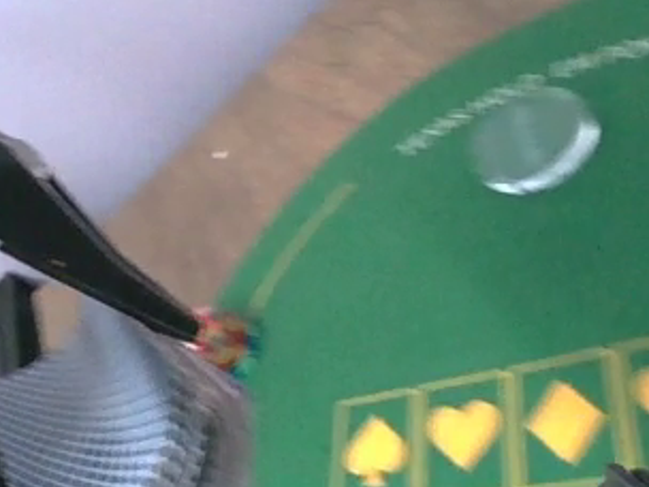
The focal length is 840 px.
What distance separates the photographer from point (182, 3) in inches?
26.79

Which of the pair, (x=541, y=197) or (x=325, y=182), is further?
(x=325, y=182)

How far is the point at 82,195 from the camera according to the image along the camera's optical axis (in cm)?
74.3

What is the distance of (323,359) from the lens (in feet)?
1.49

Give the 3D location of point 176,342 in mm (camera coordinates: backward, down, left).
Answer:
(-213, 26, 38)

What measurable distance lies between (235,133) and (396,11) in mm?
147

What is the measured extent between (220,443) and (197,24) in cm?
56.0

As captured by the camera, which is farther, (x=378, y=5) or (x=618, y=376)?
(x=378, y=5)

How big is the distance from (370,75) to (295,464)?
0.880 feet

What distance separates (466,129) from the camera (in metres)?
0.48

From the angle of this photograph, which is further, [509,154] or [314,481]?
[509,154]

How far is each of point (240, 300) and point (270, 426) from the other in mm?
97

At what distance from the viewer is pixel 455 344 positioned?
410 millimetres

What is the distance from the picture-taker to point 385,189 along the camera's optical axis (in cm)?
49.6

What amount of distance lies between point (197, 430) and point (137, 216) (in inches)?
19.27

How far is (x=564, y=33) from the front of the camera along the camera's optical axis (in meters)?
0.48

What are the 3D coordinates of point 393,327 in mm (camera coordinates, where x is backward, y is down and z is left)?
(-438, 43, -34)

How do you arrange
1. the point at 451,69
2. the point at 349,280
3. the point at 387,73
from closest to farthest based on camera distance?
the point at 349,280, the point at 451,69, the point at 387,73

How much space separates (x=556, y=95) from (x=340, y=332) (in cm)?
16.6

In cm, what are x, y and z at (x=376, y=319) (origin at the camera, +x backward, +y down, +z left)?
(-44.9, 4.0, -2.6)

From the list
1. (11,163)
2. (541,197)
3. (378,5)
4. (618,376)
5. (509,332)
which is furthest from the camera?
(378,5)

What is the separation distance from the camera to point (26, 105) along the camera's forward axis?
67.7 centimetres

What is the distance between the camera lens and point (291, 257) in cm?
51.5
